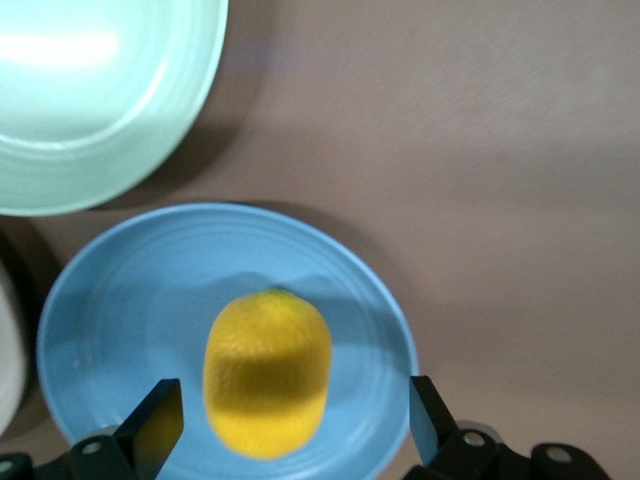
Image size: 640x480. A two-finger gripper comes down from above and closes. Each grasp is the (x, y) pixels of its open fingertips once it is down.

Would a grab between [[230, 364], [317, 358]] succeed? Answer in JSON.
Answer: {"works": false, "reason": "too_narrow"}

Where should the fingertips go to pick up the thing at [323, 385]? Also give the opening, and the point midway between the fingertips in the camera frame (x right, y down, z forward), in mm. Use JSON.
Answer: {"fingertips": [[196, 364], [353, 364]], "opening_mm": 79, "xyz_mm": [-24, 62, 193]}

